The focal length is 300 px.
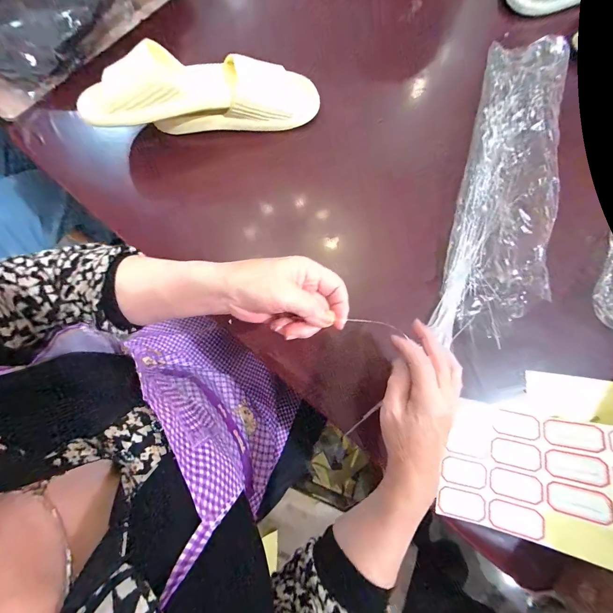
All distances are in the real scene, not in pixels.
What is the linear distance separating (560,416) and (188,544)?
1.407ft

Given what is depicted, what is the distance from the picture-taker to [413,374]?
0.924 ft

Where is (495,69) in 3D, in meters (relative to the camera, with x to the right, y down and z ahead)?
(0.313, -0.393, 0.492)

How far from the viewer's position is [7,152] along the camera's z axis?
73.2cm

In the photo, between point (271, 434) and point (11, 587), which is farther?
point (271, 434)

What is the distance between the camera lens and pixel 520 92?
467mm

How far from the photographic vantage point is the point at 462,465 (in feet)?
1.187

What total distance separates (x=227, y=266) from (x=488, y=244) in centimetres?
35.6

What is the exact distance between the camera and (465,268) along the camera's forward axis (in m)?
0.409

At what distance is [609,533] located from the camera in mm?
295

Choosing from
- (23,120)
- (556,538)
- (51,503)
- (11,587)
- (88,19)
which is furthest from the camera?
(23,120)

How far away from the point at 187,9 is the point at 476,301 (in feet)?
2.426

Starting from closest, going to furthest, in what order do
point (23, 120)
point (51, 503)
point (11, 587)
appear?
point (11, 587) → point (51, 503) → point (23, 120)

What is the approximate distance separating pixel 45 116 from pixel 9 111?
0.204ft

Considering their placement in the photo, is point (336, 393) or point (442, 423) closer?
point (442, 423)

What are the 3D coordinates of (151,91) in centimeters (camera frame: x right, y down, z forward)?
(-20.3, -28.1, 38.7)

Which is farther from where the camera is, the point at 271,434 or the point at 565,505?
the point at 271,434

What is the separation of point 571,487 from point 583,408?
0.103 m

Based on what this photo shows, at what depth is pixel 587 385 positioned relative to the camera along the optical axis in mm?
383

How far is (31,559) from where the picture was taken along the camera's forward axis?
0.139 meters

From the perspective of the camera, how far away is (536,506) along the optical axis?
334mm

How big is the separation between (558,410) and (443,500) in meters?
0.183

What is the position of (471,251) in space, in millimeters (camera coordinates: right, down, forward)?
(231, -76, 414)
